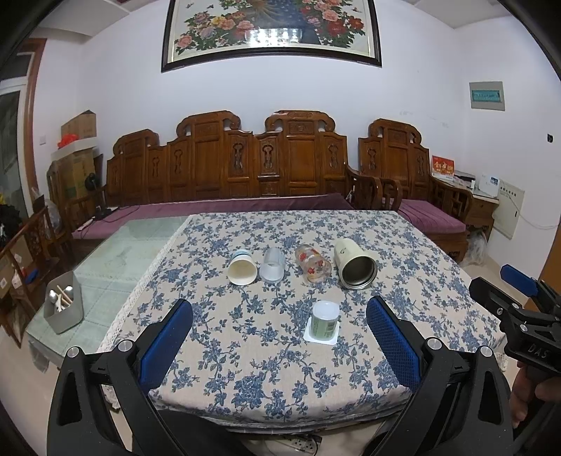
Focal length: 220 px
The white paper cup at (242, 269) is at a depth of 0.5 m.
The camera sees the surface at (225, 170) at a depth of 1.5 m.
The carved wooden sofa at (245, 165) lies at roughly 1.5 m from the camera.
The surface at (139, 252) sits 0.6 m from the camera.
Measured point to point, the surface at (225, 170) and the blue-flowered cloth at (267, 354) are 1.4 m apart.
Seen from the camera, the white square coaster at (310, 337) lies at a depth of 0.4 m.
